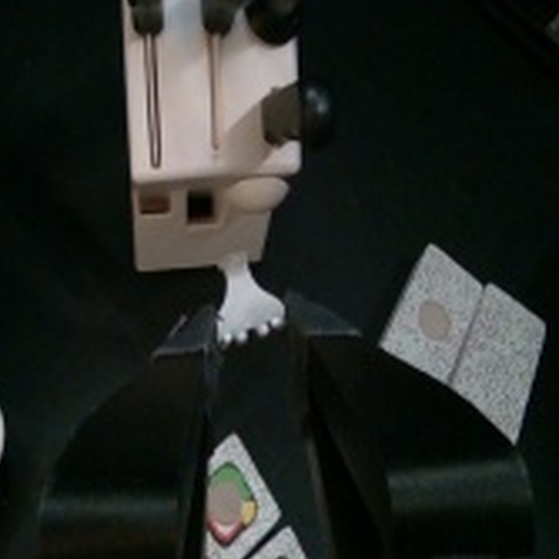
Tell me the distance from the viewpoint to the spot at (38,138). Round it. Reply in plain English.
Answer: That's 31 centimetres.
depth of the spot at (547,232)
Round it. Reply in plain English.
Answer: About 37 centimetres.
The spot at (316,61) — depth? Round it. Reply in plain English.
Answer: 38 centimetres.
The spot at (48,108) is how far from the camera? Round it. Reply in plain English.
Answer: Around 32 centimetres.
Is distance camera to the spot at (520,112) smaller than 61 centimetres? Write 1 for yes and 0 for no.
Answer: 1
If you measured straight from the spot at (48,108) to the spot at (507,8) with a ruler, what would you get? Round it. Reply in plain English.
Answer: Around 36 centimetres.
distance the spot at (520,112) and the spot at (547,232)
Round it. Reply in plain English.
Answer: Roughly 8 centimetres.
